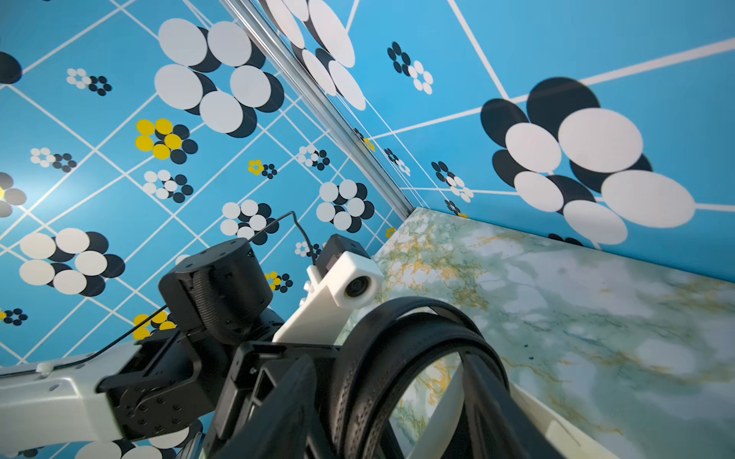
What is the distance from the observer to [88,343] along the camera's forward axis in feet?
1.724

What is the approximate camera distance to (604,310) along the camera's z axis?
0.753 ft

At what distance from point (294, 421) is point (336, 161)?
59.9cm

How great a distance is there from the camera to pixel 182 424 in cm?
21.3

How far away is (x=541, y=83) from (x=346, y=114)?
43.2 cm

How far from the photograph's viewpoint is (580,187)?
0.242 metres

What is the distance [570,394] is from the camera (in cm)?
20.6

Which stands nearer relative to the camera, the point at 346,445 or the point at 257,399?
the point at 346,445

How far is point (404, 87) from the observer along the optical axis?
34.1cm

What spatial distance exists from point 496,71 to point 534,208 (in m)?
0.164

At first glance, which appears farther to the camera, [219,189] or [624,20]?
[219,189]

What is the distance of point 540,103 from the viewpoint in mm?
214

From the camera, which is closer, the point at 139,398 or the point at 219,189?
the point at 139,398

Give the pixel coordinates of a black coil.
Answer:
(357,378)

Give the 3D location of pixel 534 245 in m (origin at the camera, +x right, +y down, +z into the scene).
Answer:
(0.197, 0.024, 0.328)

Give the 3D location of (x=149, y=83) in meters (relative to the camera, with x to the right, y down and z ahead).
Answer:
(-0.442, -0.253, 0.491)

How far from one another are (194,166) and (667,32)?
2.207 feet

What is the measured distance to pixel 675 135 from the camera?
0.161m
